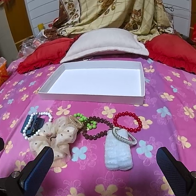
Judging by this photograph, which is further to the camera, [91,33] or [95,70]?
[91,33]

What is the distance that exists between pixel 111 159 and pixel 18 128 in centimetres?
30.1

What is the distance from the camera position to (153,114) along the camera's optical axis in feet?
0.95

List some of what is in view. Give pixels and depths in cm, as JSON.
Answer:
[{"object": "pink flowered bed cover", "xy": [191, 131], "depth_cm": 22.9}]

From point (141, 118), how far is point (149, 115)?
0.075 ft

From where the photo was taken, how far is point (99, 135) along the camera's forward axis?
10.27 inches

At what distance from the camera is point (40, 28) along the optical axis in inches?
42.98

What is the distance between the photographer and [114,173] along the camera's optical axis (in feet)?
0.65

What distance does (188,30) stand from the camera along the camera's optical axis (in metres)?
0.92

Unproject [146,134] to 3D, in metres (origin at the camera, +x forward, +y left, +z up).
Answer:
(0.249, -0.108, -0.080)

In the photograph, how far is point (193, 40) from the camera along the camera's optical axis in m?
0.90

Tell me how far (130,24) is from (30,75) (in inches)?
34.66

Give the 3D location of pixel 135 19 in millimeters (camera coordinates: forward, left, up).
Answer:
(857, -305, 688)

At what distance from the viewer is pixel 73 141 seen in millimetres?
239

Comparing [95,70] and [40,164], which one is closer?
[40,164]

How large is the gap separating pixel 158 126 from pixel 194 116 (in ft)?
0.41

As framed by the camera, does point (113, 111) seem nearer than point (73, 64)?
Yes

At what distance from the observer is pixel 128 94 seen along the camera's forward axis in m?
0.35
